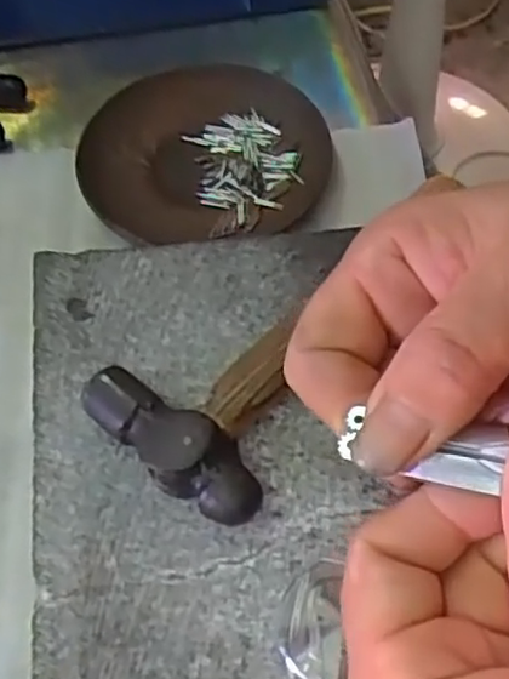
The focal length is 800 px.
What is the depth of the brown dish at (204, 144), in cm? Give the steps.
Opposite edges: (76, 155), (332, 155)
True size ≈ 12.2 cm
Size in pixels = 332 - 76 = 256 px
Distance from the camera = focal length × true size / size in pixels = 800 × 12.2 / 256 = 38.1 cm
